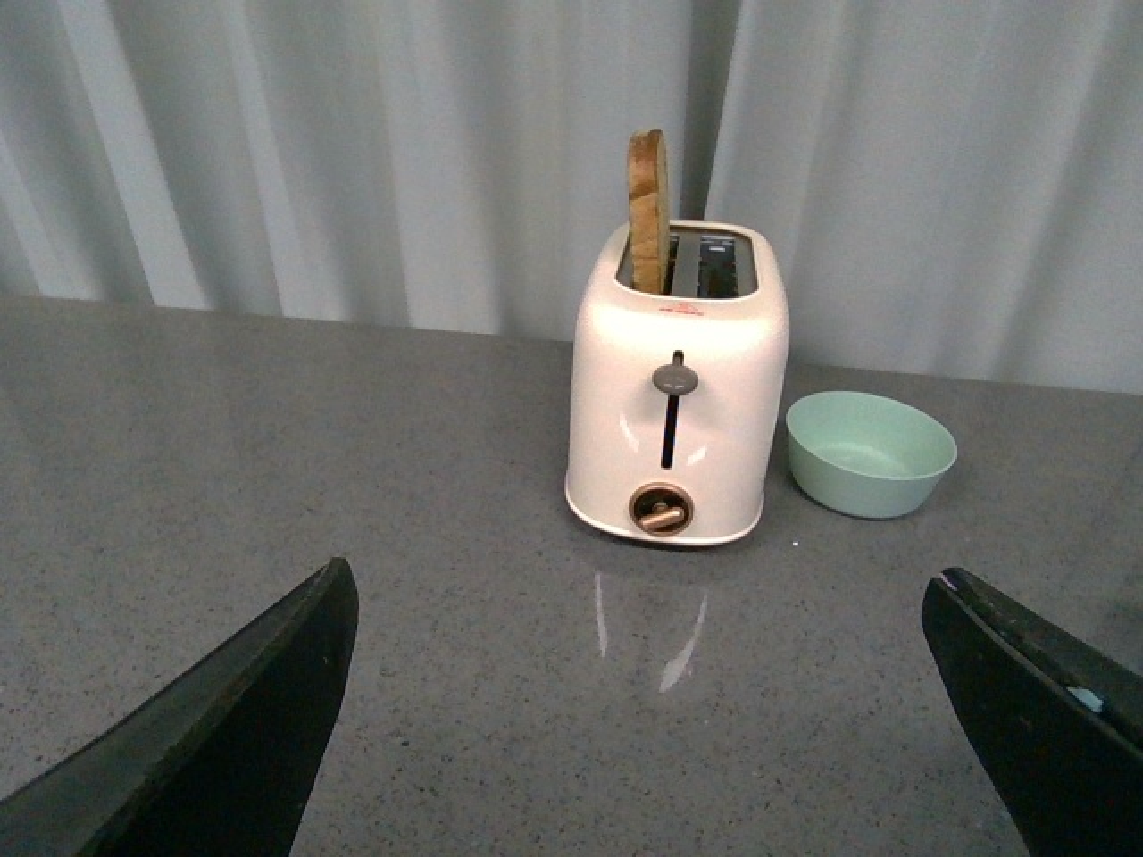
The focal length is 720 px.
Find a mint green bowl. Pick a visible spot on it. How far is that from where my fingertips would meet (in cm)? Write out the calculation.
Where the fingertips would meet: at (633, 589), depth ≈ 10.2 cm
Mint green bowl: at (870, 456), depth ≈ 56.9 cm
Forward = object depth − fingertip depth = 56.9 − 10.2 = 46.7 cm
Right of the fingertips ≈ 23.1 cm
Down from the fingertips ≈ -0.7 cm
Distance = √(forward² + right² + down²) = √(46.7² + 23.1² + (-0.7)²) = 52.1 cm
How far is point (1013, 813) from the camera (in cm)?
8.5
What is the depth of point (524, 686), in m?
0.38
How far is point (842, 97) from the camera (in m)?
0.59
